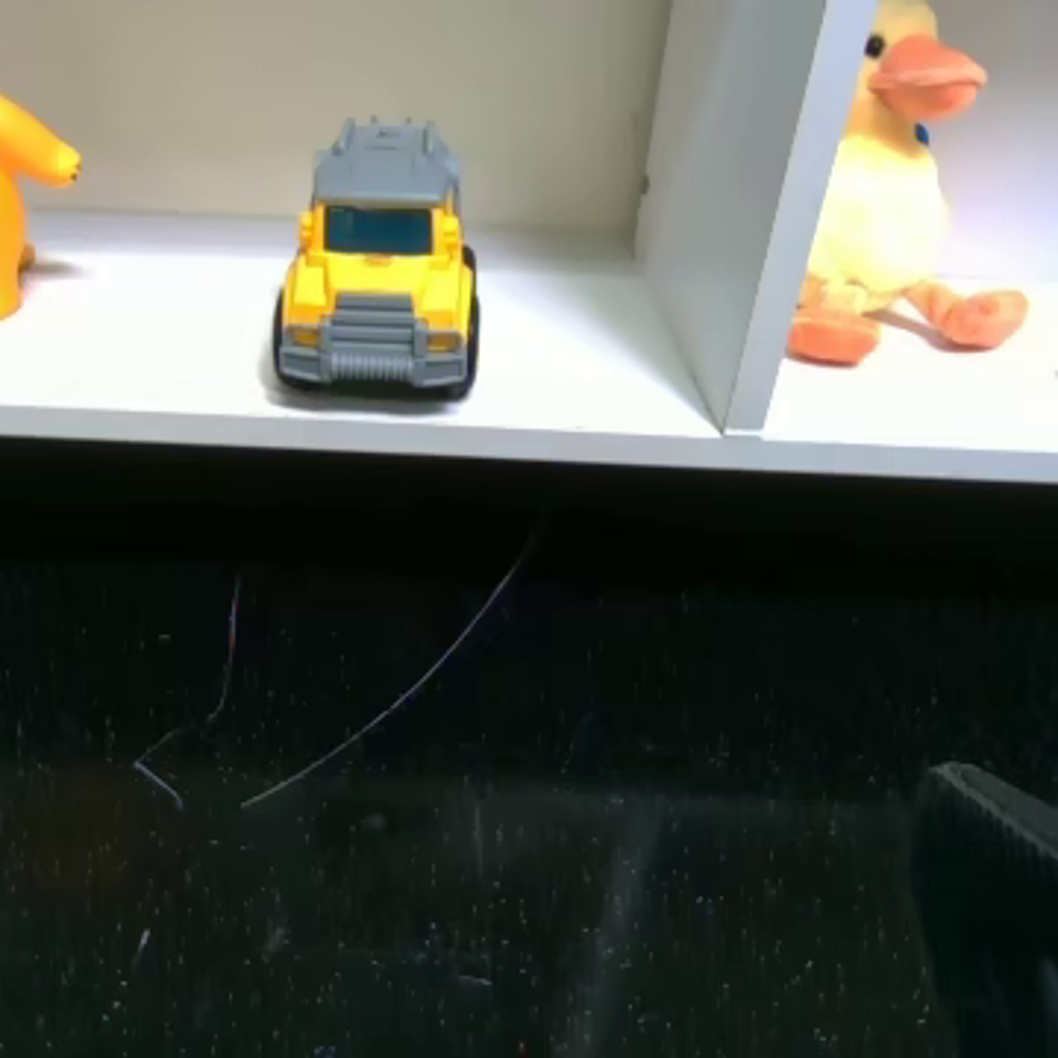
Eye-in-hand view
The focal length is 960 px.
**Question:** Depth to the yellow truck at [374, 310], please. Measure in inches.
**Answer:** The yellow truck at [374, 310] sits about 10.7 inches away.

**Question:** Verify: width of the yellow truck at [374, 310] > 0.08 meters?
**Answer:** nope

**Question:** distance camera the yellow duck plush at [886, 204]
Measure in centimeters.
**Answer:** Looks like 33.9 centimeters.

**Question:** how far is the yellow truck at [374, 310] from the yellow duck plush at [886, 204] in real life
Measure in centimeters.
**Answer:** approx 20.2 centimeters

